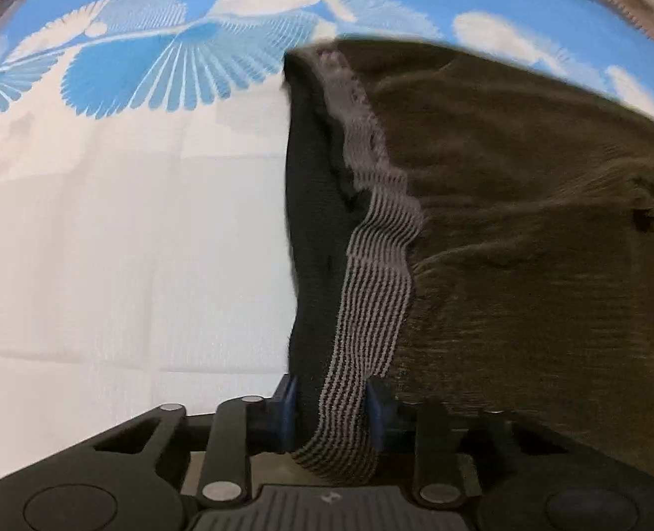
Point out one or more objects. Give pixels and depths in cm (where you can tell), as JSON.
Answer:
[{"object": "bed", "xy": [118, 259], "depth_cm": 20.1}, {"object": "pants", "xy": [567, 239]}]

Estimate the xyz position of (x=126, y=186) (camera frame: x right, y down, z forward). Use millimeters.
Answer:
(-136, -56, 225)

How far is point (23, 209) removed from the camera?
208mm

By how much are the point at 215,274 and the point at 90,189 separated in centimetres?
12.0

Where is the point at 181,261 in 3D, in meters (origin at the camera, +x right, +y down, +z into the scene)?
(-0.084, -0.003, 0.206)

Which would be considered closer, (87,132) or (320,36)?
(87,132)

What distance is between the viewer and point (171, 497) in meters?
0.05

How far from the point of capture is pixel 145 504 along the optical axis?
0.164 ft

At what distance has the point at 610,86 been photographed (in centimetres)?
42.7

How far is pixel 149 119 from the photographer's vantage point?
25.4 cm

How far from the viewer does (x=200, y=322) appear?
7.56 inches

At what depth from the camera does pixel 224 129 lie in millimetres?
256

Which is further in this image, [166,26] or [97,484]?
[166,26]

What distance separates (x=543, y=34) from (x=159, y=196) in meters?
0.63

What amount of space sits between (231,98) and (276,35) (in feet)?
0.38

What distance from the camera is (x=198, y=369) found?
18.1cm

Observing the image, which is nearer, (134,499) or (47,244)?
(134,499)

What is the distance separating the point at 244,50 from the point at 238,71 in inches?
1.50
